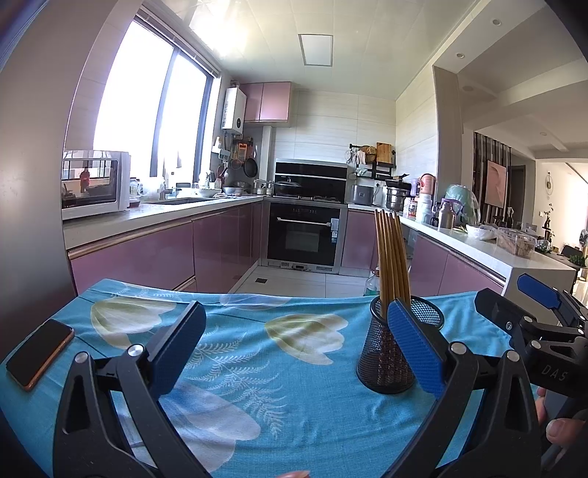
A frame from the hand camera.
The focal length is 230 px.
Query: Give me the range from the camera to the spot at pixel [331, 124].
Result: 2.67 meters
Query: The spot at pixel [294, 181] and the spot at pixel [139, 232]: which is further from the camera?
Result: The spot at pixel [294, 181]
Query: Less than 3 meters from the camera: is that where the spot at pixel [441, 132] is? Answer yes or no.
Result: Yes
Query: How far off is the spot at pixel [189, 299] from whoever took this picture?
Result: 0.37 meters
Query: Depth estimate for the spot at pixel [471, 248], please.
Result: 0.66 meters
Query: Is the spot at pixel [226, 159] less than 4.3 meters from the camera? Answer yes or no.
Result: Yes
